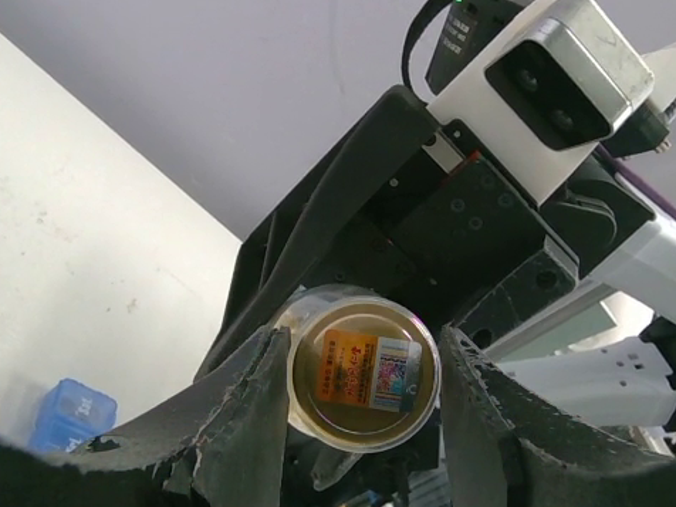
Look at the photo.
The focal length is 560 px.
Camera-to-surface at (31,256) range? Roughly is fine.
It's about 41 cm away.
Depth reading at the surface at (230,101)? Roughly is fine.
About 62 cm from the camera.
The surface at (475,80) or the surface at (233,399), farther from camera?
That's the surface at (475,80).
